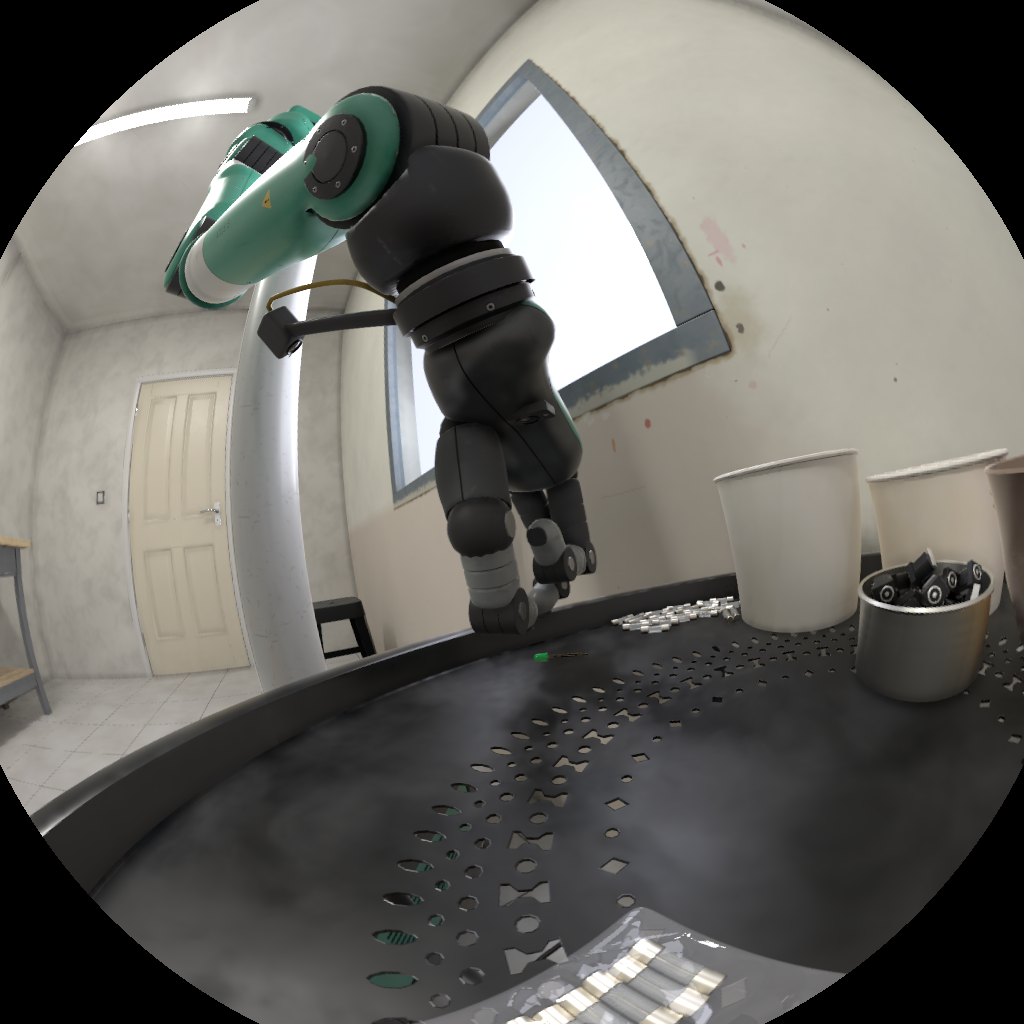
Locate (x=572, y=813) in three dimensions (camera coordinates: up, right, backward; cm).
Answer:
(-8.6, 1.7, -7.1)

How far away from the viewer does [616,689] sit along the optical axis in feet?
0.481

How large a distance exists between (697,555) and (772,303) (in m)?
0.276

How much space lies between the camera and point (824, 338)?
189 millimetres

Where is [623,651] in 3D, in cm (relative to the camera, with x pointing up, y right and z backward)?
(-8.6, 6.9, -19.4)

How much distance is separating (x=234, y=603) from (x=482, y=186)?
2436 millimetres

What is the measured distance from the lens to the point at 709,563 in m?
0.319

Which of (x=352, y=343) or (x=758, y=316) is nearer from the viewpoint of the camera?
(x=758, y=316)

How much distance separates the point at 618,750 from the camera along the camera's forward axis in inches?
3.87

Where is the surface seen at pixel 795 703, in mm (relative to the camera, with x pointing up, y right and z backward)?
(-74, 109, -86)

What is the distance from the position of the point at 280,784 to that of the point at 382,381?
138.0 centimetres

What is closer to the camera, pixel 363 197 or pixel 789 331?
pixel 363 197

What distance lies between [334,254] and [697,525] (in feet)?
8.386

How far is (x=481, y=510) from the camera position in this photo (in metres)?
0.142

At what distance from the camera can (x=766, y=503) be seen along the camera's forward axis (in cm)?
15.3

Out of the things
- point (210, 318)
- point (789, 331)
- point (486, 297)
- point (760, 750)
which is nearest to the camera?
point (760, 750)

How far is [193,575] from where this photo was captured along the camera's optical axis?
58.60 inches

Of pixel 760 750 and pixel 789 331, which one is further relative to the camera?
pixel 789 331

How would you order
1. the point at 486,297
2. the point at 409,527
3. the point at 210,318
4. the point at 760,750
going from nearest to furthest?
the point at 760,750 → the point at 486,297 → the point at 409,527 → the point at 210,318

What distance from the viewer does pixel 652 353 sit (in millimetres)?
345

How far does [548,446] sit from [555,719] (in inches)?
5.43

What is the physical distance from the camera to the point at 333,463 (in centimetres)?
213.9

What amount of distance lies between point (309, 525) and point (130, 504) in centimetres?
138.0
